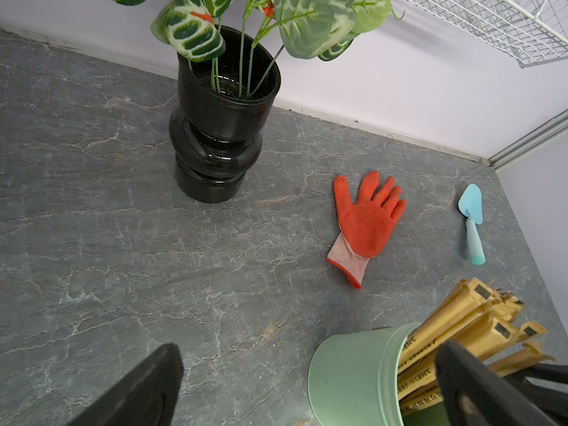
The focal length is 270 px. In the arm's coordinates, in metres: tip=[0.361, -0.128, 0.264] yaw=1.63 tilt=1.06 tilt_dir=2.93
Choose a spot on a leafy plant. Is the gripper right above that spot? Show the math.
Leafy plant: at (322, 10)
Going straight down, the gripper lands at: (208, 369)
Error right in the image ≈ 0.007 m
Error up in the image ≈ 0.201 m
Image right, in the arm's axes = (cos(yaw), sin(yaw)) = (cos(1.63), sin(1.63)) = (-0.059, 0.998)
Image up, in the arm's axes = (-sin(yaw), cos(yaw)) = (-0.998, -0.059)
Move = error right × image right + error up × image up = 0.007 × (-0.059, 0.998) + 0.201 × (-0.998, -0.059) = (-0.201, -0.005) m
Goal = tip + move = (0.361, -0.128) + (-0.201, -0.005) = (0.160, -0.133) m
Distance to move = √((-0.201)² + (-0.005)²) = 0.201 m
Lined up (within 0.02 m)? 0.201 ≥ 0.02, so no
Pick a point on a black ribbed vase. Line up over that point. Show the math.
Black ribbed vase: at (215, 121)
Going straight down, the gripper lands at: (208, 369)
Error right in the image ≈ -0.045 m (measured in the arm's xy plane; from this camera angle, the point appears right of the landing spot)
Error up in the image ≈ 0.182 m
Image right, in the arm's axes = (cos(yaw), sin(yaw)) = (cos(1.63), sin(1.63)) = (-0.059, 0.998)
Image up, in the arm's axes = (-sin(yaw), cos(yaw)) = (-0.998, -0.059)
Move = error right × image right + error up × image up = -0.045 × (-0.059, 0.998) + 0.182 × (-0.998, -0.059) = (-0.179, -0.056) m
Goal = tip + move = (0.361, -0.128) + (-0.179, -0.056) = (0.182, -0.184) m
Distance to move = √((-0.179)² + (-0.056)²) = 0.188 m
Lined up before moving (within 0.02 m)? 0.188 ≥ 0.02, so no
